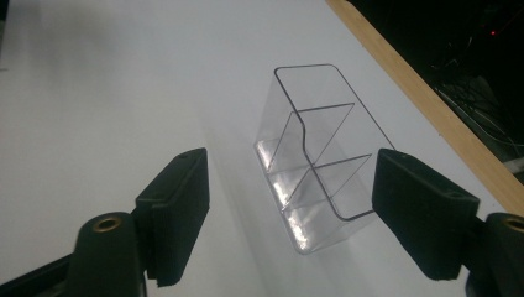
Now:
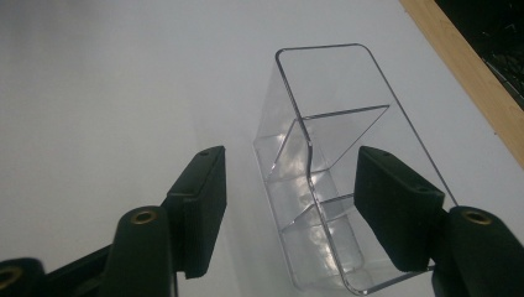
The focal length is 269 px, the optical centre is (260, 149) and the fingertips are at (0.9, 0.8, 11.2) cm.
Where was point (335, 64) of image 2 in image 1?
[315, 78]
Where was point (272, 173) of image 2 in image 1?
[272, 167]
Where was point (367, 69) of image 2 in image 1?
[337, 80]
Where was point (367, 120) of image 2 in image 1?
[342, 114]
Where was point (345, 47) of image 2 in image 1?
[321, 66]
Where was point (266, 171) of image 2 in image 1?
[266, 167]
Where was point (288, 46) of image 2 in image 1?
[282, 65]
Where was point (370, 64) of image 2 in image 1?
[339, 76]
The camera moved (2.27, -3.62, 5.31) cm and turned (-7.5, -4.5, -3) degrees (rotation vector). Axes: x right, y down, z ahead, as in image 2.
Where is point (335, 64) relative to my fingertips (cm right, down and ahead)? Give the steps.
In image 1: (315, 78)
Lens distortion: small
Corrected for the turn = (315, 78) rotated by (7.5, 4.5, 3) degrees = (345, 41)
Shift in y = 41 − 64 = -23 px
Pixels from centre = 41 − 149 = -108 px
Depth = (focal length × move down − pixels from centre × move ahead) / shift = (269 × (-3.62) − (-108) × 5.31) / (-23) = (-973.78 − (-573.48)) / (-23) = -400.3 / (-23) = 17.4 cm
Right of the camera = (x − centre x) × depth / focal length = (335 − 260) × 17.4 / 269 = 4.9 cm
Down from the camera = (y − centre y) × depth / focal length = (64 − 149) × 17.4 / 269 = -5.5 cm
Offset = (right, down, depth) − fingertips = (4.9, -5.5, 17.4) − (0.9, 0.8, 11.2) = (4.0, -6.3, 6.2) cm
Between the fingers? no
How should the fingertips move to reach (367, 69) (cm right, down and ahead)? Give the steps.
In image 1: (337, 80)
Lens distortion: small
Corrected for the turn = (337, 80) rotated by (7.5, 4.5, 3) degrees = (369, 44)
Shift in y = 44 − 69 = -25 px
Pixels from centre = 44 − 149 = -105 px
Depth = (focal length × move down − pixels from centre × move ahead) / shift = (269 × (-3.62) − (-105) × 5.31) / (-25) = (-973.78 − (-557.55)) / (-25) = -416.23 / (-25) = 16.6 cm
Right of the camera = (x − centre x) × depth / focal length = (367 − 260) × 16.6 / 269 = 6.6 cm
Down from the camera = (y − centre y) × depth / focal length = (69 − 149) × 16.6 / 269 = -4.9 cm
Offset = (right, down, depth) − fingertips = (6.6, -4.9, 16.6) − (0.9, 0.8, 11.2) = (5.7, -5.7, 5.4) cm
Between the fingers? no
